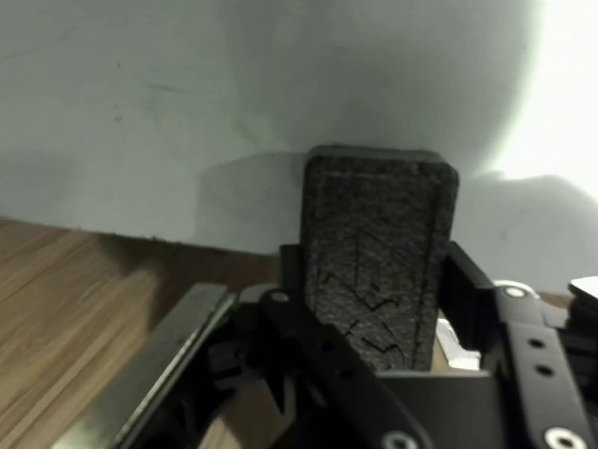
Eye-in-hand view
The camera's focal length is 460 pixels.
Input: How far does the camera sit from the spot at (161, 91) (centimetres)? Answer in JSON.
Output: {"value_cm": 20.1}
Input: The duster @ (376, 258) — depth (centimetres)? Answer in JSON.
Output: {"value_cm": 16.2}
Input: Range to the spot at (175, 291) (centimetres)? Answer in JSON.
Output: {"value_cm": 83.8}
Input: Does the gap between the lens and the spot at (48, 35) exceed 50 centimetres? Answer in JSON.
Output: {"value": false}
